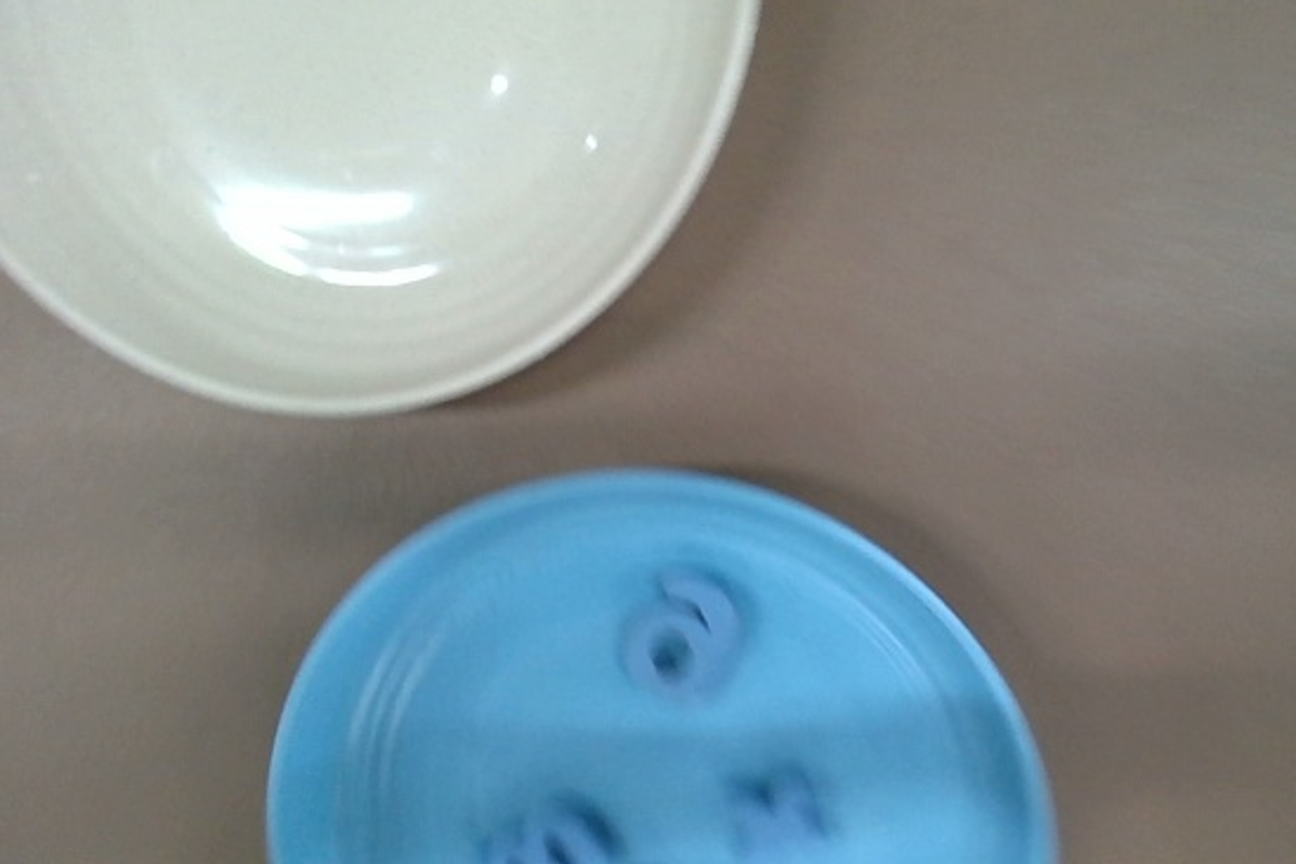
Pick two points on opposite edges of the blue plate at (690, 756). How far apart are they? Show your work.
True span ≈ 19.4 cm
Edges: (270, 800), (1049, 800)
Span in pixels = 1049 - 270 = 779 px
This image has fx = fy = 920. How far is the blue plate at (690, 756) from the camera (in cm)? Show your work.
Depth = focal length · true span / span in pixels = 920 · 19.4 / 779 = 22.9 cm
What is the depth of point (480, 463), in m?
0.237
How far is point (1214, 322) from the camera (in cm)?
21.9
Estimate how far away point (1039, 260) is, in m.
0.219
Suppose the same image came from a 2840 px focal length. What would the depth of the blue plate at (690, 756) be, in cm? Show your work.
Depth = focal length · true span / span in pixels = 2840 · 19.4 / 779 = 70.7 cm
